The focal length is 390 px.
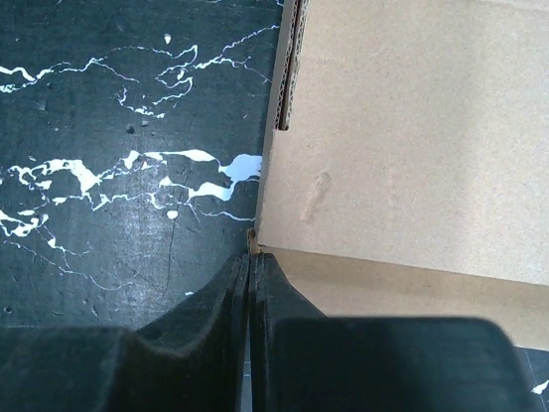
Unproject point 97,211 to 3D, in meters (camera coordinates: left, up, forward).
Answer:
(0.074, -0.003, 0.162)

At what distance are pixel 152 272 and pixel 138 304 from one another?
15mm

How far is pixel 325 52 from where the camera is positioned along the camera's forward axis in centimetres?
13.2

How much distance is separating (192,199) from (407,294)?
95mm

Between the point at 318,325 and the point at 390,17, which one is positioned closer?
the point at 318,325

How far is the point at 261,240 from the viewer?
0.136m

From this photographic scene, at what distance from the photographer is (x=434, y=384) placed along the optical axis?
0.030 m

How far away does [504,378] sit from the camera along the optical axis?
0.100 feet

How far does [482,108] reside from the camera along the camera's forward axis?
137 mm

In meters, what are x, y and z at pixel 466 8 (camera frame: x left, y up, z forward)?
(-0.065, 0.067, 0.135)

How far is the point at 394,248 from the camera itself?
0.139 meters

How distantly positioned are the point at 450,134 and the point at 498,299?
0.232 ft

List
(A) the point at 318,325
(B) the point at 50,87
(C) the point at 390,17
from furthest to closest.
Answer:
1. (B) the point at 50,87
2. (C) the point at 390,17
3. (A) the point at 318,325

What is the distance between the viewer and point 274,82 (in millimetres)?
163

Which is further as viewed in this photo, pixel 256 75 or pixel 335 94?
pixel 256 75

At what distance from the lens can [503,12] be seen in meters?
0.136

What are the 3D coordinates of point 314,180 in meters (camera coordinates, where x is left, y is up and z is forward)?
(-0.014, 0.009, 0.135)

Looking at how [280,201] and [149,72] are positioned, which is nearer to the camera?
[280,201]

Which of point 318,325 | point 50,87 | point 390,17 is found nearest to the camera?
point 318,325

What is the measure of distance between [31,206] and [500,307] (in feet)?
0.647

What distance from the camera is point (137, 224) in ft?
0.536

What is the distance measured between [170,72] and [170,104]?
0.042 ft

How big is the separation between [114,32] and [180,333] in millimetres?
137
